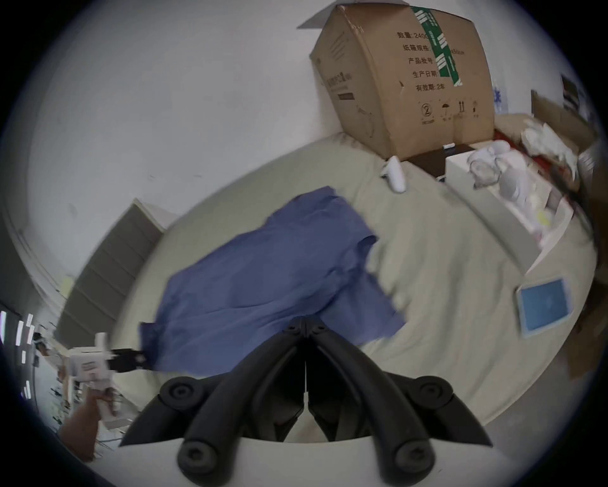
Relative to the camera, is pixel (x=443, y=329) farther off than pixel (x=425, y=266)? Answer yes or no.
No.

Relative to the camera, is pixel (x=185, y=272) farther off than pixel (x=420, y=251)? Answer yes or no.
Yes.

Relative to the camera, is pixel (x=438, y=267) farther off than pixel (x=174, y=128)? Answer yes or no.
No.

